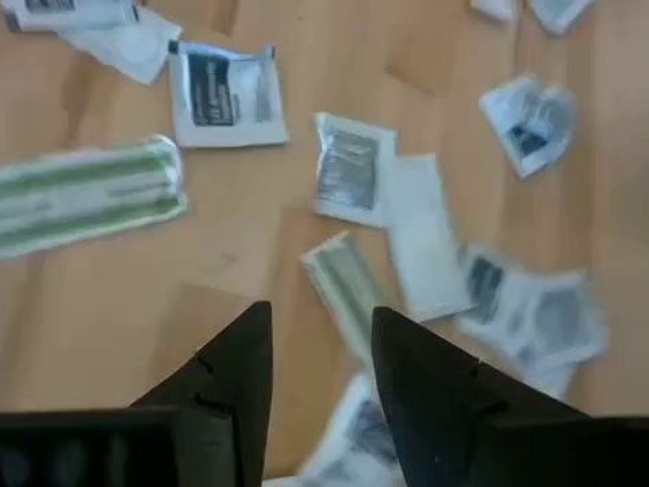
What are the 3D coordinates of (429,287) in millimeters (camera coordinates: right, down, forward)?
(56, 24, 242)

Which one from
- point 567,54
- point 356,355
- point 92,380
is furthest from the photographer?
point 567,54

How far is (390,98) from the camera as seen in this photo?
0.841ft

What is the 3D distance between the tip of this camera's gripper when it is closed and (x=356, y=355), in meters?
0.119

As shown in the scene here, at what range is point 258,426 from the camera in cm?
7.9

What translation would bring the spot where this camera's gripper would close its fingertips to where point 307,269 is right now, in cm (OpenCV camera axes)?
(-1.0, -0.7, 11.0)

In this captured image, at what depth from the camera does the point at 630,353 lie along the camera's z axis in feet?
0.964

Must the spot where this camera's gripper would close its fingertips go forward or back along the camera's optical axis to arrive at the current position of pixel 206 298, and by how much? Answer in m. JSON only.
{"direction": "forward", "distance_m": 0.090}

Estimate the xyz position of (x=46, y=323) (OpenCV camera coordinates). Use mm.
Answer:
(-116, 34, 173)

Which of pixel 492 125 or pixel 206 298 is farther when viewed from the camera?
pixel 492 125

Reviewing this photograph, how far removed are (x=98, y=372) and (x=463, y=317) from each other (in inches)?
7.33

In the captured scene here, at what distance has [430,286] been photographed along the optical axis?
0.796 feet

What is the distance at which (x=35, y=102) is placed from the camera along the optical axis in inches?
7.24

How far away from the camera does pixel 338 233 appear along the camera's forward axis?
0.753ft

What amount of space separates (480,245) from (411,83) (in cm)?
10.3

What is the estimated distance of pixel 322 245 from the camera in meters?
0.224

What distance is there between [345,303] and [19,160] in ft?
0.535

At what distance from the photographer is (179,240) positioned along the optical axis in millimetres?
199

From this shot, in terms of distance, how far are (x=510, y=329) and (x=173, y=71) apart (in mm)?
228

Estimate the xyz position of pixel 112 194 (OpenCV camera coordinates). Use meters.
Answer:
(-0.096, -0.022, 0.190)

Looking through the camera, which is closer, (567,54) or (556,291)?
(556,291)

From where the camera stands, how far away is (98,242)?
0.185 m

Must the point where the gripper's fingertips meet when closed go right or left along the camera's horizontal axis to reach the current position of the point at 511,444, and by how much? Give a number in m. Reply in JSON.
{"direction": "right", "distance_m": 0.022}

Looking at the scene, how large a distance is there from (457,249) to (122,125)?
0.188 m

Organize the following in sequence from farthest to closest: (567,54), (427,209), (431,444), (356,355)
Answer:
(567,54) → (427,209) → (356,355) → (431,444)

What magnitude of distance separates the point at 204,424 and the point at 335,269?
0.178 m

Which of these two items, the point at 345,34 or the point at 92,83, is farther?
the point at 345,34
